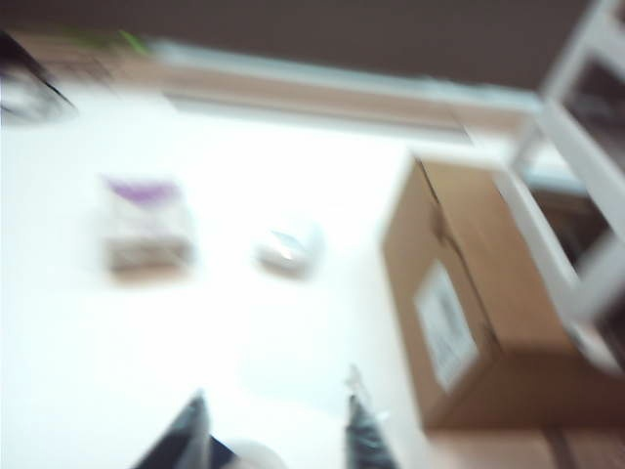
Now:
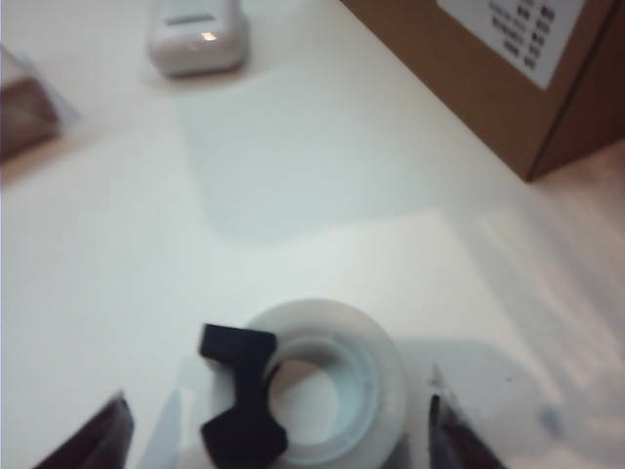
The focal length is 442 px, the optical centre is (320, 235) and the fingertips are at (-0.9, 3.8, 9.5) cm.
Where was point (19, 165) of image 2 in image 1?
[150, 274]
